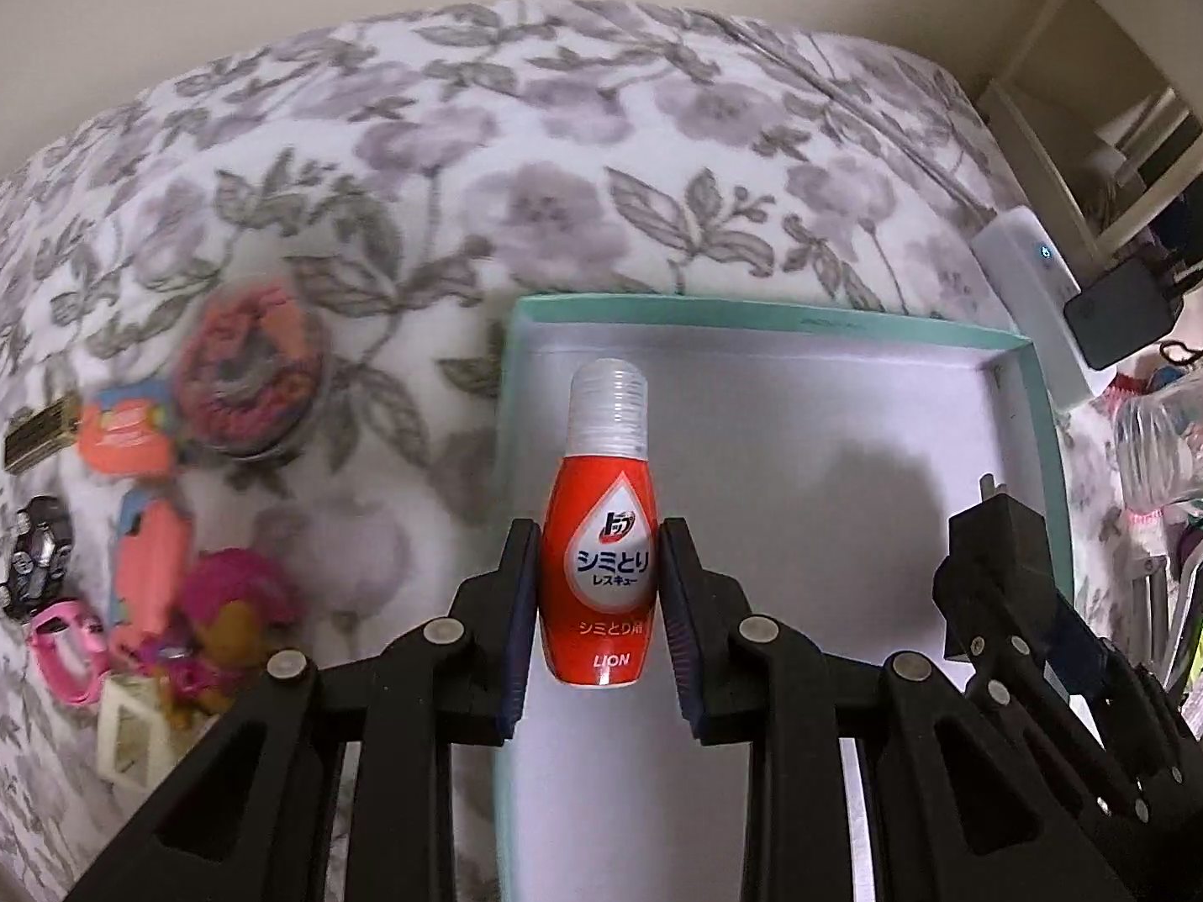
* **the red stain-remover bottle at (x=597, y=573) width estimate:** 25mm.
